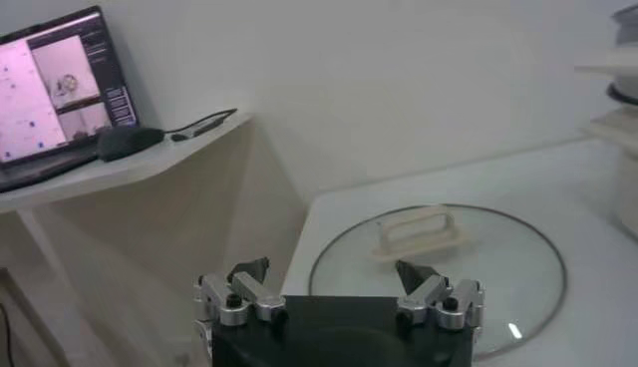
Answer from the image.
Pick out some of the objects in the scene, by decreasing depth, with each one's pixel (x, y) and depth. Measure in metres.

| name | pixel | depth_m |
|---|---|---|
| black laptop | [63, 85] | 0.642 |
| black computer mouse | [117, 143] | 0.449 |
| glass pot lid | [522, 273] | 0.336 |
| black cable | [612, 92] | 0.320 |

